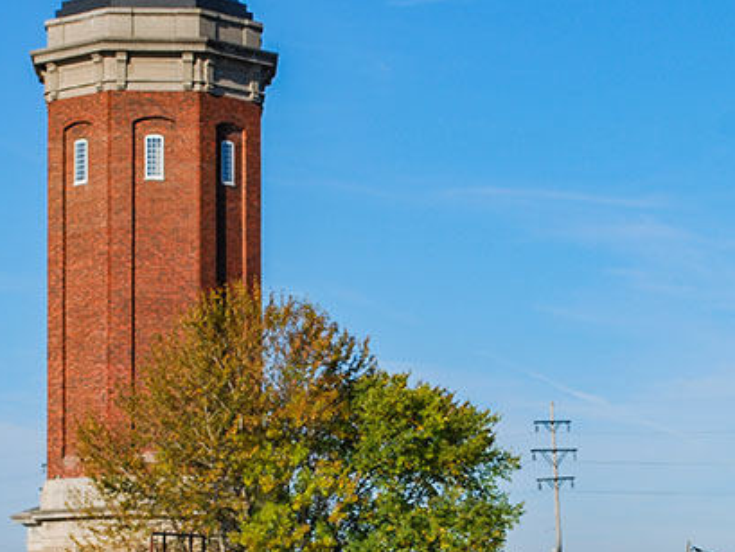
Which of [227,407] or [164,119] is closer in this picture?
[227,407]

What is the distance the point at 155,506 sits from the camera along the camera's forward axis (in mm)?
41668

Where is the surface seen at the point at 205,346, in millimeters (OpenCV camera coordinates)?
(-4458, 1932, 42566)

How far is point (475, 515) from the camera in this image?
41.1 meters

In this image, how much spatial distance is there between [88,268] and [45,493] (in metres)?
7.49

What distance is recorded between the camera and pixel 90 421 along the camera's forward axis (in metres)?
44.3

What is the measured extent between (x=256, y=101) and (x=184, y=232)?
222 inches

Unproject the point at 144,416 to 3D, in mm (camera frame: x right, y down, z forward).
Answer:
(-6196, 3898, 42903)

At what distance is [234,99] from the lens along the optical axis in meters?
52.4

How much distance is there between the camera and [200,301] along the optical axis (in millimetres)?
45678

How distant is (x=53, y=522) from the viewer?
163 ft

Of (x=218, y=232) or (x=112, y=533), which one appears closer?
(x=112, y=533)

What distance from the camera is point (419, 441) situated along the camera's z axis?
42085 millimetres

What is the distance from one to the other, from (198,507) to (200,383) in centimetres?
333

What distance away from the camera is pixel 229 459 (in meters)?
40.7

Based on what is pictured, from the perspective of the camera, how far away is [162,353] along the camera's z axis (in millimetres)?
43753

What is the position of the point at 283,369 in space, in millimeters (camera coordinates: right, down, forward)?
(-2318, 2564, 42430)

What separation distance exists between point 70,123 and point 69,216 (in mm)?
3169

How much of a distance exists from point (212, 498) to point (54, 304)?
42.7ft

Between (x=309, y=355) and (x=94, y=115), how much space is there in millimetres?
13653

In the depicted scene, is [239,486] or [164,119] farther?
[164,119]
